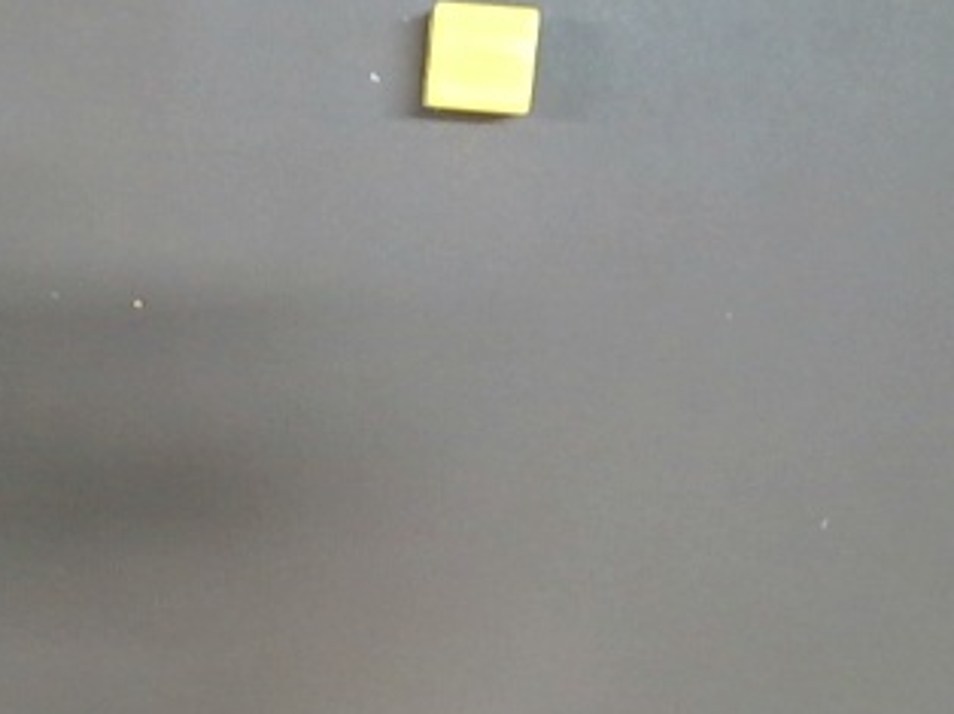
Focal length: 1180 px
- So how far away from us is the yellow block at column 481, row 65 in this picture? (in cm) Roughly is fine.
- Somewhere near 56 cm.
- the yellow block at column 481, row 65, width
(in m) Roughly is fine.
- 0.05 m wide.
